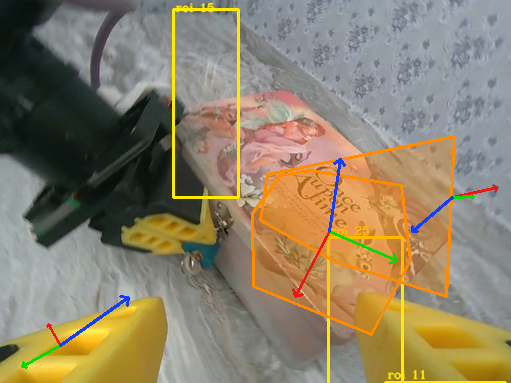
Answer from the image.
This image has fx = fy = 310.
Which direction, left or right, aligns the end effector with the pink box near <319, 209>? right
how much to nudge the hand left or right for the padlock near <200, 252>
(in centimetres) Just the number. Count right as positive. -4.3
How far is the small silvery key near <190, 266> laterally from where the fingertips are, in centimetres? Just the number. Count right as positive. -5.5
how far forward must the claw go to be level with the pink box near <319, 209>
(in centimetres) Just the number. 15.9
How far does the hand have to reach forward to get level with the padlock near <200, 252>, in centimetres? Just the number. 12.5
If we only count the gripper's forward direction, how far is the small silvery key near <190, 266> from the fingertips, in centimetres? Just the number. 13.6
